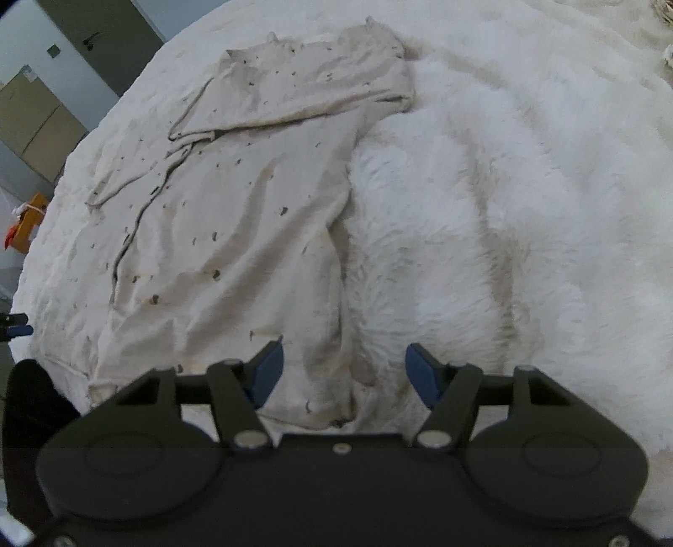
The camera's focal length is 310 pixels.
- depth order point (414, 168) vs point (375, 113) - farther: Point (375, 113)
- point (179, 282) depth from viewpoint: 23 cm
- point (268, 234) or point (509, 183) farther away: Point (268, 234)
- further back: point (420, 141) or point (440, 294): Point (420, 141)
